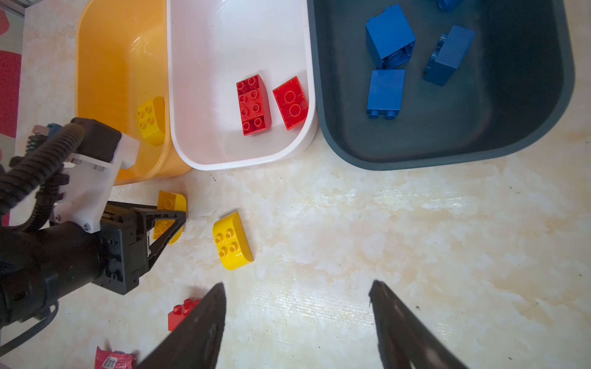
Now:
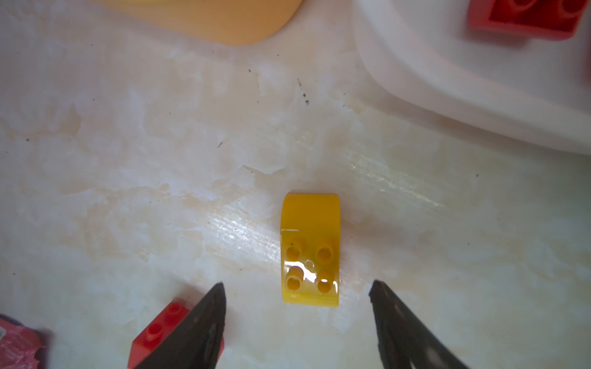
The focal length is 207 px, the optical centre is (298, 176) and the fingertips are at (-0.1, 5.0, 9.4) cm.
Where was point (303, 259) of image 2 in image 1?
[223, 242]
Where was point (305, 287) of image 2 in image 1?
[227, 254]
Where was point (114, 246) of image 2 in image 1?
[160, 281]
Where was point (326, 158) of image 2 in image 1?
[228, 198]
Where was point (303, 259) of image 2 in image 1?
[223, 241]
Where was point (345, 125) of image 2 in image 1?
[230, 182]
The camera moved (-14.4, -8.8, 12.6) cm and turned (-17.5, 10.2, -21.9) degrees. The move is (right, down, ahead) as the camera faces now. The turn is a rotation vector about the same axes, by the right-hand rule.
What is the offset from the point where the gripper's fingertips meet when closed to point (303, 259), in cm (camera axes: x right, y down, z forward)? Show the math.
In image 1: (223, 242)
Lens distortion: small
Corrected for the turn = (223, 242) rotated by (17.5, -10.2, 21.9) degrees = (173, 139)
Disparity in x = 173 - 303 = -130 px
Pixels from centre = 173 - 298 = -125 px
Depth = (focal length * move right - pixels from centre * move ahead) / disparity = (207 * (-14.4) - (-125) * 12.6) / (-130) = (-2980.8 - (-1575)) / (-130) = -1405.8 / (-130) = 10.8 cm
Right of the camera: about 0.3 cm
Down from the camera: about 4.1 cm
From the fingertips = (right, down, depth) - fingertips = (0.3, 4.1, 10.8) - (-0.1, 5.0, 9.4) = (0.4, -0.9, 1.4) cm
Between the fingers? no
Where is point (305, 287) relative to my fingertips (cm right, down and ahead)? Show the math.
In image 1: (227, 254)
Lens distortion: small
Corrected for the turn = (227, 254) rotated by (17.5, -10.2, 21.9) degrees = (174, 153)
Disparity in y = 153 - 287 = -134 px
Pixels from centre = 153 - 176 = -23 px
Depth = (focal length * move down - pixels from centre * move ahead) / disparity = (207 * (-8.8) - (-23) * 12.6) / (-134) = (-1821.6 - (-289.8)) / (-134) = -1531.8 / (-134) = 11.4 cm
Right of the camera: about 0.4 cm
Down from the camera: about 5.7 cm
From the fingertips = (right, down, depth) - fingertips = (0.4, 5.7, 11.4) - (-0.1, 5.0, 9.4) = (0.5, 0.7, 2.0) cm
Between the fingers? maybe
